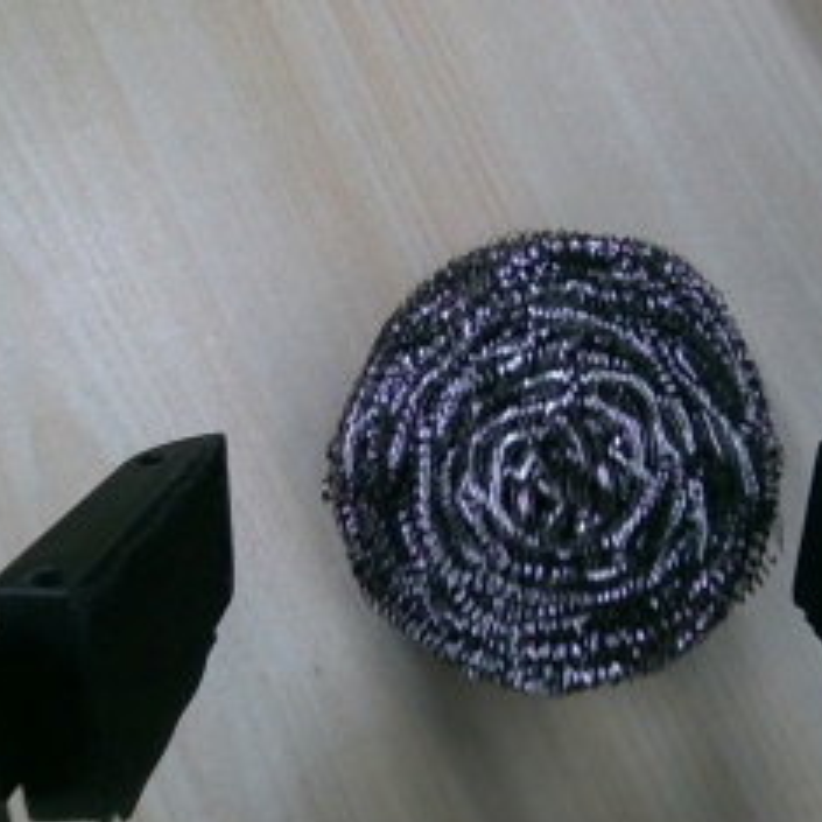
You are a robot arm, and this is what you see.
how wide would u say the steel wool scourer is
Tell me briefly.
Answer: The steel wool scourer: about 58 mm.
distance camera the steel wool scourer
Tell me briefly.
Answer: Somewhere near 93 mm.
